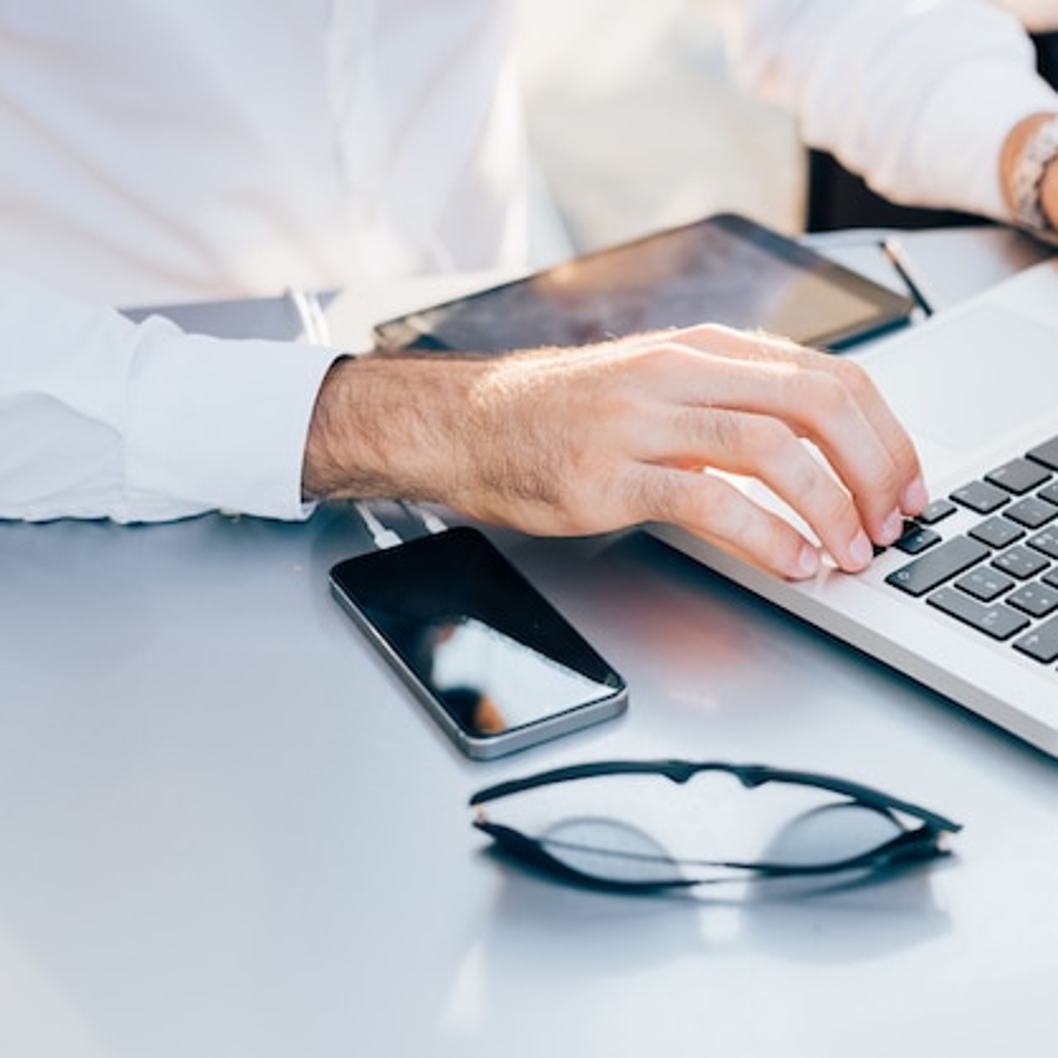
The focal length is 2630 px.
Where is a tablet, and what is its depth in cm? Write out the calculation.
Position in the image: (664, 294)
Endpoints: (375, 330), (902, 294)
Span in pixels = sqrt((902 - 375)**2 + (330 - 294)**2) = 528 px
Physical span ~ 22.8 cm
Depth = focal length * physical span / span in pixels = 2630 * 22.8 / 528 = 113.6 cm
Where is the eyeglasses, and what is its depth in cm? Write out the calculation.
Position in the image: (702, 826)
Endpoints: (474, 816), (955, 831)
Span in pixels = sqrt((955 - 474)**2 + (831 - 816)**2) = 481 px
Physical span ~ 15.4 cm
Depth = focal length * physical span / span in pixels = 2630 * 15.4 / 481 = 84.2 cm
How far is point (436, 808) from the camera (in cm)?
85.9
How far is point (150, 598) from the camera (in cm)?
95.7
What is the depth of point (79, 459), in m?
0.990
